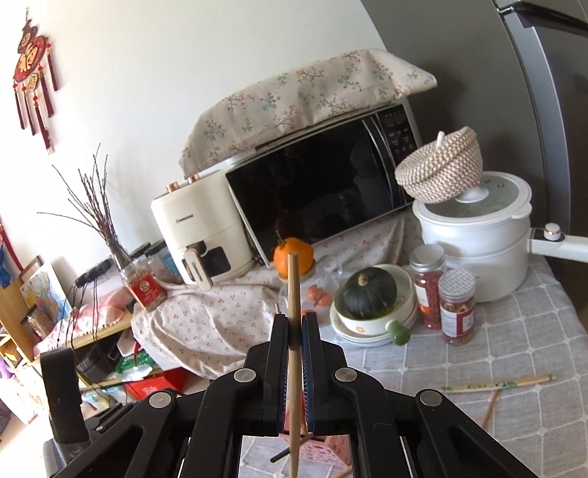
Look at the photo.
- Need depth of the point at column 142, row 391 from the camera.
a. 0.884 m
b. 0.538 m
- a
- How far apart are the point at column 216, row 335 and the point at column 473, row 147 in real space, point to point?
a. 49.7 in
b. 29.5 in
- b
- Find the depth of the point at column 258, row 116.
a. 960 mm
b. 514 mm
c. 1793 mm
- b
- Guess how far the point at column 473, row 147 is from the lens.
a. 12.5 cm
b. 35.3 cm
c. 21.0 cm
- b
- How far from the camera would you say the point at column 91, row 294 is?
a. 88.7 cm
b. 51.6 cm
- a
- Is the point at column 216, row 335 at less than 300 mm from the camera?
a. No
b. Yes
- a
